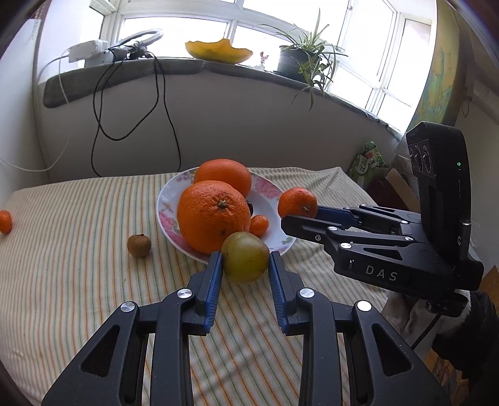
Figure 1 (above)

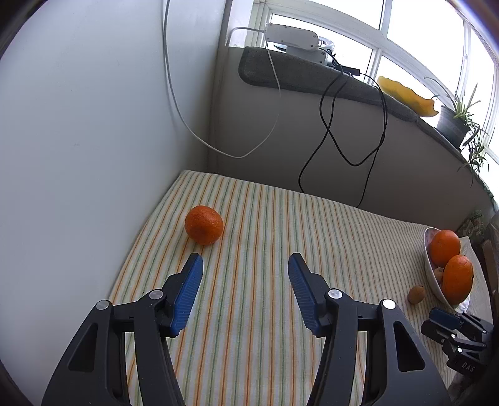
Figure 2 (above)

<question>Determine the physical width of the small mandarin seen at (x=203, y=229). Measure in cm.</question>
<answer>3.8 cm</answer>
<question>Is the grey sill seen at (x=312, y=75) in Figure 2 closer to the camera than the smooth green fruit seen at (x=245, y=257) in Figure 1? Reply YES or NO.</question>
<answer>NO</answer>
